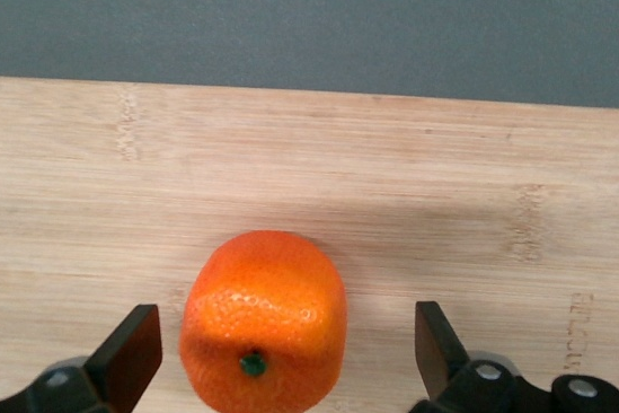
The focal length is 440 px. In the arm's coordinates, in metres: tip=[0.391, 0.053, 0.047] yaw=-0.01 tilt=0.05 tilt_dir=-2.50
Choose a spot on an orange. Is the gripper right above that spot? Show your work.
Orange: at (264, 316)
Going straight down, the gripper lands at: (289, 331)
Gap right in the picture ~ -0.005 m
Gap up in the picture ~ 0.015 m
Picture right, in the arm's axes = (cos(yaw), sin(yaw)) = (cos(-0.01), sin(-0.01)) = (1.000, -0.010)
Picture up, in the arm's axes = (-sin(yaw), cos(yaw)) = (0.010, 1.000)
Move = gap right * picture right + gap up * picture up = -0.005 * (1.000, -0.010) + 0.015 * (0.010, 1.000) = (-0.005, 0.015) m
Goal = tip + move = (0.391, 0.053) + (-0.005, 0.015) = (0.386, 0.068) m
Length of the move = sqrt((-0.005)**2 + 0.015**2) = 0.016 m
Lined up (within 0.02 m)? 0.016 < 0.02, so yes
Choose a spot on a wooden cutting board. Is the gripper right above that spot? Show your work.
Wooden cutting board: at (505, 212)
Going straight down, the gripper lands at: (289, 331)
Gap right in the picture ~ 0.095 m
Gap up in the picture ~ 0.036 m
Picture right, in the arm's axes = (cos(yaw), sin(yaw)) = (cos(-0.01), sin(-0.01)) = (1.000, -0.010)
Picture up, in the arm's axes = (-sin(yaw), cos(yaw)) = (0.010, 1.000)
Move = gap right * picture right + gap up * picture up = 0.095 * (1.000, -0.010) + 0.036 * (0.010, 1.000) = (0.095, 0.035) m
Goal = tip + move = (0.391, 0.053) + (0.095, 0.035) = (0.486, 0.088) m
Length of the move = sqrt(0.095**2 + 0.035**2) = 0.101 m
Lined up (within 0.02 m)? 0.101 >= 0.02, so no
